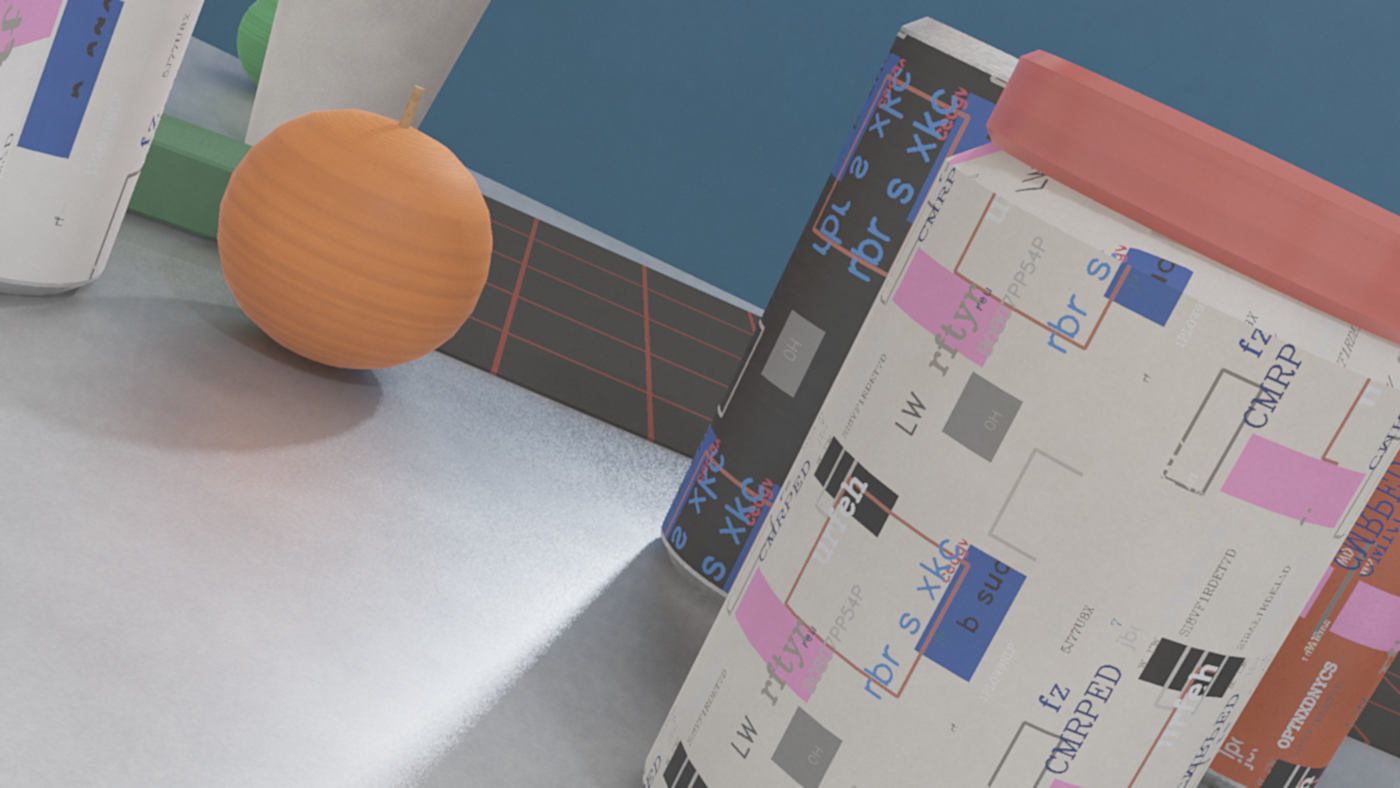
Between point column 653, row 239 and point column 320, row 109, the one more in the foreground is point column 320, row 109.
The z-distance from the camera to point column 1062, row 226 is 22.1 cm.
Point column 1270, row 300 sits 21.5 cm from the camera.
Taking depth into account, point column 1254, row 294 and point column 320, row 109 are 39.1 cm apart.
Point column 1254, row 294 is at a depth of 21.5 cm.
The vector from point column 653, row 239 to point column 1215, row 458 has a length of 86.7 cm.
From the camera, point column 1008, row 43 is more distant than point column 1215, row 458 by 80.4 cm.
